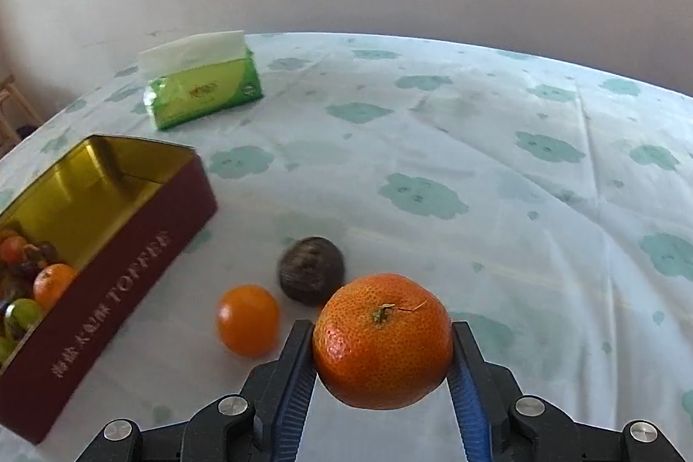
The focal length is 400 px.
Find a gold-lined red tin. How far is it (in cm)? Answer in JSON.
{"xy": [135, 237], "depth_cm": 21.3}
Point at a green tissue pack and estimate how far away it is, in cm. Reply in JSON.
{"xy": [202, 87], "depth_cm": 38.8}
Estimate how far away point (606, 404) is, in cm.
16.2
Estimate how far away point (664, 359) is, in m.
0.173
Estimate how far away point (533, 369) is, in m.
0.183
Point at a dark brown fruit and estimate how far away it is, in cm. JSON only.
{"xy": [311, 269], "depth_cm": 21.2}
